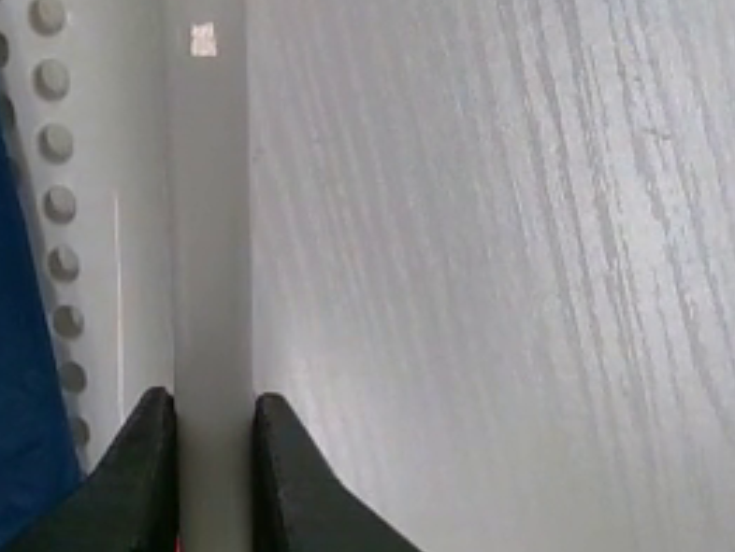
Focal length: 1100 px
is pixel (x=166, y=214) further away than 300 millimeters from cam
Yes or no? No
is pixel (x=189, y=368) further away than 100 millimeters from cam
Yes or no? Yes
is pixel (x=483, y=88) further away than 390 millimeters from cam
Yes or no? No
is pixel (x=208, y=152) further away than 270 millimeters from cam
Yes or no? No
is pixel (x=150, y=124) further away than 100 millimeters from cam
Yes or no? Yes
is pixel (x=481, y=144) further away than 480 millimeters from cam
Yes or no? No
